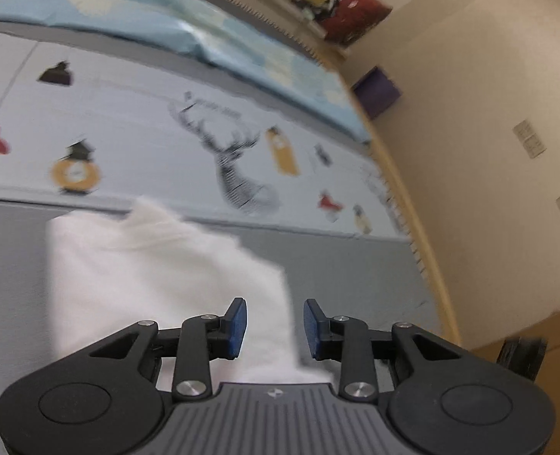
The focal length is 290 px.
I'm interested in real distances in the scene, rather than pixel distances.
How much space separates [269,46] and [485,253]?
3.928ft

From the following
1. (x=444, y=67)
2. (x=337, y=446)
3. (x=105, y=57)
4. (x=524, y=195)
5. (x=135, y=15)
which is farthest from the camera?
(x=444, y=67)

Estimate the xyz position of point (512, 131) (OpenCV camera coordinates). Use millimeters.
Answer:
(1085, -462, 961)

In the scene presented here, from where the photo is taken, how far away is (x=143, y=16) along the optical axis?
0.43 metres

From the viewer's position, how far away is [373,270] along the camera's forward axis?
0.59 m

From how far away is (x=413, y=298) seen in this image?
0.68 metres

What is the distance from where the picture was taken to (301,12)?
112.0 cm

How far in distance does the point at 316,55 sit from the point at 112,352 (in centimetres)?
155.4

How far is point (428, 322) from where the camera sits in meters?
0.68

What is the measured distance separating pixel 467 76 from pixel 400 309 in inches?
50.06

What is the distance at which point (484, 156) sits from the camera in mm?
1060

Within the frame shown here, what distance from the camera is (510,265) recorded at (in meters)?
0.97

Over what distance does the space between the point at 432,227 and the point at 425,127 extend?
503mm

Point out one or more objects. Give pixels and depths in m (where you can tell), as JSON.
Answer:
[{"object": "white folded garment", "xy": [162, 275]}, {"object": "grey bed cover", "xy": [355, 270], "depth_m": 0.538}]

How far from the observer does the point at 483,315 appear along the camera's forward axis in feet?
3.38

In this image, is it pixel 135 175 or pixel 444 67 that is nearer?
pixel 135 175

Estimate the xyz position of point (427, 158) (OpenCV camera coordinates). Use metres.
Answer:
(0.712, -0.340, 1.239)

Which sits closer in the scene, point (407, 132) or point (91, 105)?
point (91, 105)
